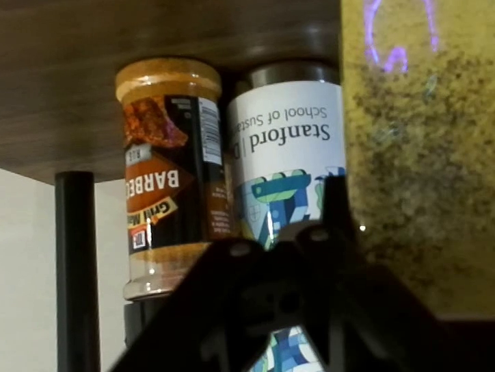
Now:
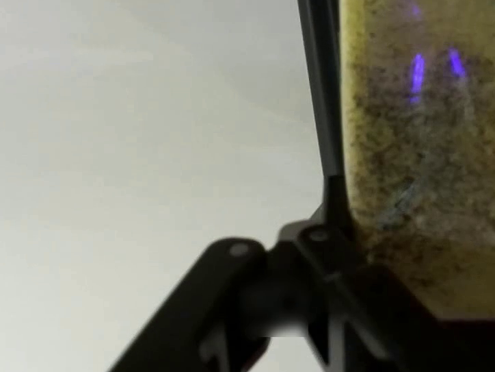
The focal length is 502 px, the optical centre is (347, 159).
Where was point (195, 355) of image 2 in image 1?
on the gripper
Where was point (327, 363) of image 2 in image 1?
on the gripper
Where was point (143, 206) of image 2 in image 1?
out of view
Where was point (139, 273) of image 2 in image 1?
out of view
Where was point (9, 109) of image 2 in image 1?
out of view
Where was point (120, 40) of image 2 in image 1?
out of view
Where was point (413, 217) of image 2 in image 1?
moved
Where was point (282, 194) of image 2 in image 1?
out of view
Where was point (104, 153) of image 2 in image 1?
out of view
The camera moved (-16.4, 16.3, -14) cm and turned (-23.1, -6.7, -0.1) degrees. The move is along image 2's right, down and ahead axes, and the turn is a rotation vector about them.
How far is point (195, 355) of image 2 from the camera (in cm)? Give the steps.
In image 1: it moves with the camera, so can't triangulate
Estimated depth ≈ 8.4 cm
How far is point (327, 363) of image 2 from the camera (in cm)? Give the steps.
In image 1: it moves with the camera, so can't triangulate
Estimated depth ≈ 11.2 cm
